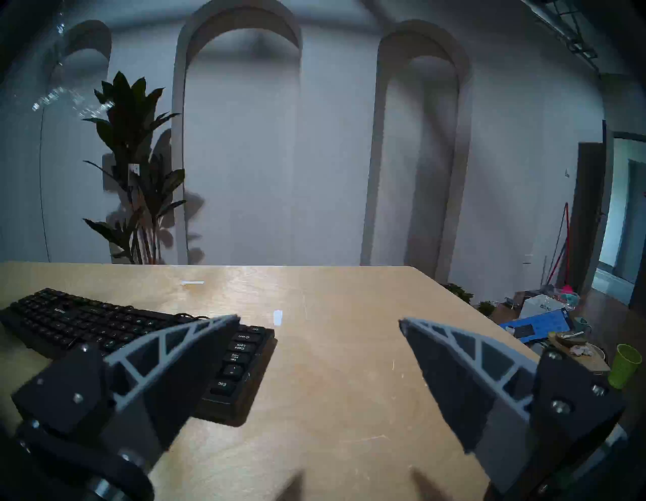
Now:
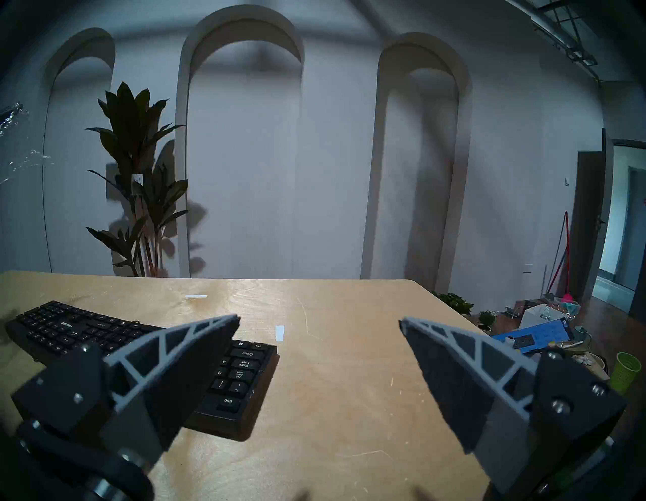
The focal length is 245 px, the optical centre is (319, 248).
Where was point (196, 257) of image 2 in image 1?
[194, 248]
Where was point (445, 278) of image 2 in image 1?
[445, 267]
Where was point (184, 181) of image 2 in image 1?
[181, 171]
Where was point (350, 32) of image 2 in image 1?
[349, 19]
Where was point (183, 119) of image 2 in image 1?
[180, 108]
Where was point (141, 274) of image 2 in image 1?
[139, 264]
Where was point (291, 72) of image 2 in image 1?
[289, 60]
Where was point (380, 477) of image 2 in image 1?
[383, 464]
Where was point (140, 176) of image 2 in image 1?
[137, 166]
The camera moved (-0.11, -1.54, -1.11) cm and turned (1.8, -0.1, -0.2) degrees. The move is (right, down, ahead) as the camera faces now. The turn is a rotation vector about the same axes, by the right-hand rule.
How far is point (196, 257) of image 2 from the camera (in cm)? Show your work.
Same point in image 1: (194, 248)
Lens distortion: small
With the camera's turn undone = (194, 248) rotated by (-1.8, 0.1, 0.2) degrees = (194, 255)
Parallax in x = 194 - 196 = -2 px, too small to triangulate
Estimated depth ≈ 184.0 cm
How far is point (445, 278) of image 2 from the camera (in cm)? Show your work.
Same point in image 1: (445, 267)
Lens distortion: small
With the camera's turn undone = (445, 267) rotated by (-1.8, 0.1, 0.2) degrees = (446, 275)
Parallax in y = 275 - 278 = -3 px, too small to triangulate
Estimated depth ≈ 215.1 cm
